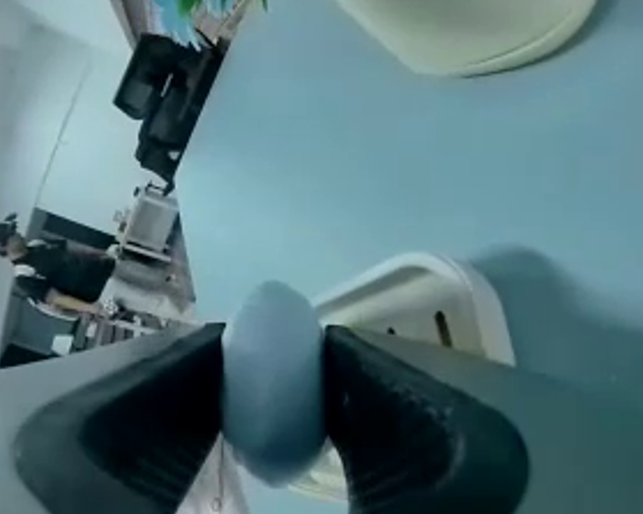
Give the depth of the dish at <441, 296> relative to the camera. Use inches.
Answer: 4.6
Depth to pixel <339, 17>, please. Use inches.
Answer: 10.5
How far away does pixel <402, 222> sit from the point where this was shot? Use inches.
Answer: 6.1
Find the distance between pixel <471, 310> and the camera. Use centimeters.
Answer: 10.0
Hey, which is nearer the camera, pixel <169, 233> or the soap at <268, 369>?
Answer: soap at <268, 369>
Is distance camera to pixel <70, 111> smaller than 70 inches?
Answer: No
